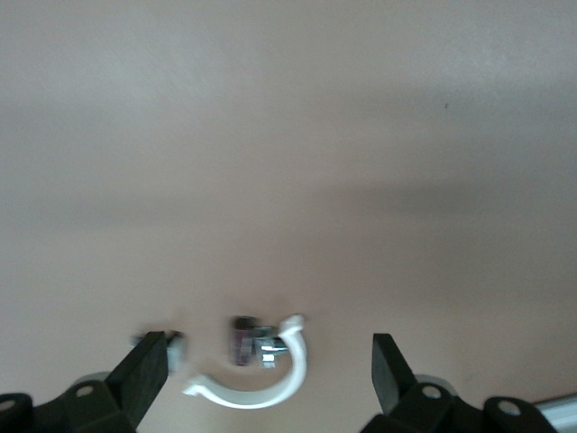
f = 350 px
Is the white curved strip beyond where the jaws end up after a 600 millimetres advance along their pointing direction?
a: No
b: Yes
a
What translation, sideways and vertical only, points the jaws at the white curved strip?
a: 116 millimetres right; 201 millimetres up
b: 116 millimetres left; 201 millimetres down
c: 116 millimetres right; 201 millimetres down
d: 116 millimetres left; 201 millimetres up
b
